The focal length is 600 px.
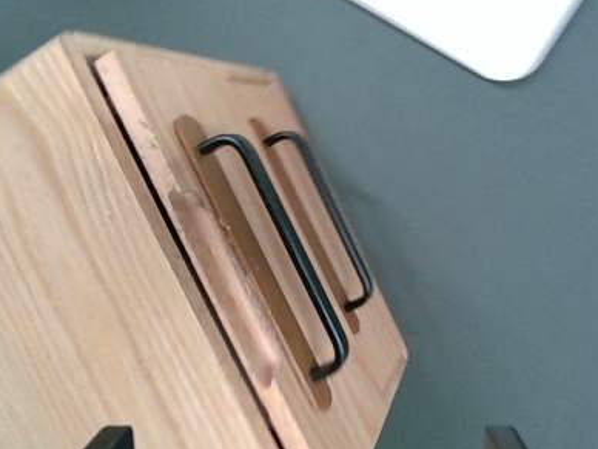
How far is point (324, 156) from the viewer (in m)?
0.637

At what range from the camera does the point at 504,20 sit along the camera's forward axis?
1.803 feet

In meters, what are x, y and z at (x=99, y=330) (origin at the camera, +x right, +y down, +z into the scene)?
(-0.116, 0.062, 0.354)

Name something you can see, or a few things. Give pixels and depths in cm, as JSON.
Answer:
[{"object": "top drawer", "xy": [216, 272], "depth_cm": 34.5}]

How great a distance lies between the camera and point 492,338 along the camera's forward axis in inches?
24.32

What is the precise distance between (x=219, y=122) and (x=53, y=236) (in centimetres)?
14.4

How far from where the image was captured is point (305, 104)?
63.3 cm

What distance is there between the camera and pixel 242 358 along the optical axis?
0.347 m

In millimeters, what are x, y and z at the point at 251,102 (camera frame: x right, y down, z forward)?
(-40, -106, 524)

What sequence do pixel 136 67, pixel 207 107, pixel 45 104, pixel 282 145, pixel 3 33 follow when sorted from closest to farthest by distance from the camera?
pixel 45 104
pixel 136 67
pixel 207 107
pixel 282 145
pixel 3 33

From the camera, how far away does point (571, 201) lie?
1.852 ft

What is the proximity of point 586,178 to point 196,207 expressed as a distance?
0.398m

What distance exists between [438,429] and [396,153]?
0.315 m

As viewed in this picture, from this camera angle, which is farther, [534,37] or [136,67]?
[534,37]

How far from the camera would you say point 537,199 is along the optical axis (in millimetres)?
575

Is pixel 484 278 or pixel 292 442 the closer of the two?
pixel 292 442

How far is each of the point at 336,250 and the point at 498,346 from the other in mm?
218

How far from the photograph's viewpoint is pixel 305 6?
0.613 m
